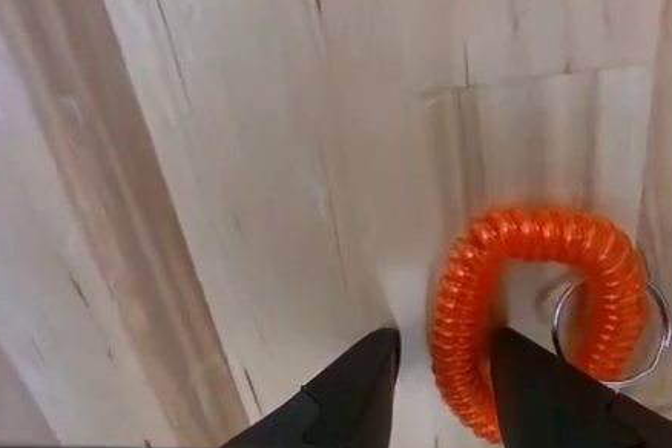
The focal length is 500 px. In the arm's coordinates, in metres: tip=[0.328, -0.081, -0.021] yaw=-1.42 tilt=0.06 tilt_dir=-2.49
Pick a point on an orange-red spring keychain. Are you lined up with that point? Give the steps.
Orange-red spring keychain: at (464, 306)
Going straight down, the gripper lands at: (449, 353)
Error right in the image: about -0.001 m
Error up in the image: about 0.024 m
Image right, in the arm's axes = (cos(yaw), sin(yaw)) = (cos(-1.42), sin(-1.42)) = (0.150, -0.989)
Image up, in the arm's axes = (-sin(yaw), cos(yaw)) = (0.989, 0.150)
Move = error right * image right + error up * image up = -0.001 * (0.150, -0.989) + 0.024 * (0.989, 0.150) = (0.024, 0.005) m
New position = tip + move = (0.328, -0.081) + (0.024, 0.005) = (0.352, -0.076) m
Length of the move = sqrt(0.024^2 + 0.005^2) = 0.025 m
Lined up (within 0.02 m)? 0.025 >= 0.02, so no
